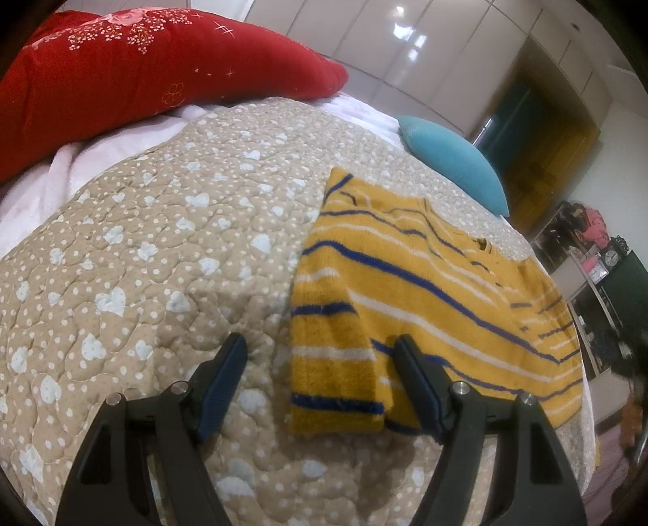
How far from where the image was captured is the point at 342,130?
1.245 ft

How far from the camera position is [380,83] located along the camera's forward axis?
1421mm

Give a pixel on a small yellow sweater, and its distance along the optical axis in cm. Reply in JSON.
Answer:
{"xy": [409, 283], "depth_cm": 13.3}

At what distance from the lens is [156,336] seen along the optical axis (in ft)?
0.287

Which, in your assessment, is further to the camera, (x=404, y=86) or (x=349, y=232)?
(x=404, y=86)

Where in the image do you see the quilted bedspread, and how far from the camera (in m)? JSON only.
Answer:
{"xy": [154, 251], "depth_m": 0.112}

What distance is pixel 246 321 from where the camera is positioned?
11.4cm

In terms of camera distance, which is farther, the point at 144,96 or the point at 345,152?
the point at 345,152

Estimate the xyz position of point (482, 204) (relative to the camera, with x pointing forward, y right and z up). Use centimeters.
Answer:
(62.0, 49.1, 20.5)

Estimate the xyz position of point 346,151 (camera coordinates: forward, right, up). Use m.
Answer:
(0.328, 0.038, 0.173)

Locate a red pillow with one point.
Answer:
(122, 69)

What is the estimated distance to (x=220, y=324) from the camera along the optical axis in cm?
10.7

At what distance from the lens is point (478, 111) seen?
53.72 inches

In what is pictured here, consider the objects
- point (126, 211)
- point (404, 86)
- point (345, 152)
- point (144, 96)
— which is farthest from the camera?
point (404, 86)

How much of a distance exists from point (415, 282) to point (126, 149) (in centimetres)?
25.8

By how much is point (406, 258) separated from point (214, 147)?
0.191 metres

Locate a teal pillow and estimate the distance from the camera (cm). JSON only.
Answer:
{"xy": [454, 158], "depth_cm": 57.7}

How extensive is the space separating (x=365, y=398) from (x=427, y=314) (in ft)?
0.217

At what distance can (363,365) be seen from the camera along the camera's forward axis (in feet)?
0.305

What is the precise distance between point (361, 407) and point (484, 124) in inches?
88.14

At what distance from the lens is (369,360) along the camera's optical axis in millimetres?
94
